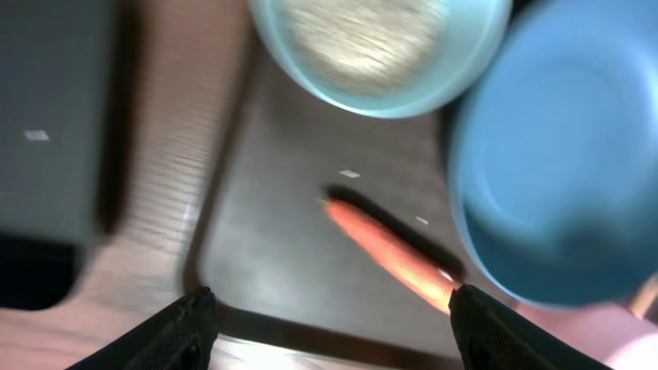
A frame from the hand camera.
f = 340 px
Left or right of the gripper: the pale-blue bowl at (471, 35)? Pretty sure it's right.
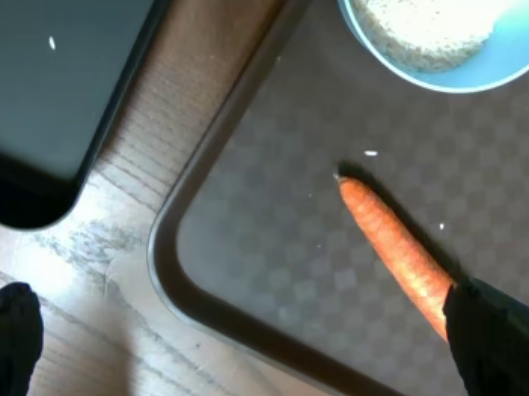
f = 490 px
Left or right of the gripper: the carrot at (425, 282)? Pretty sure it's right.
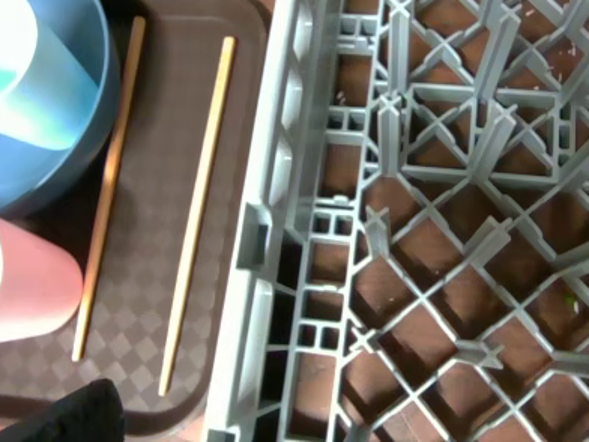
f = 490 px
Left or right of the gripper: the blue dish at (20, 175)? Pretty sure it's left.
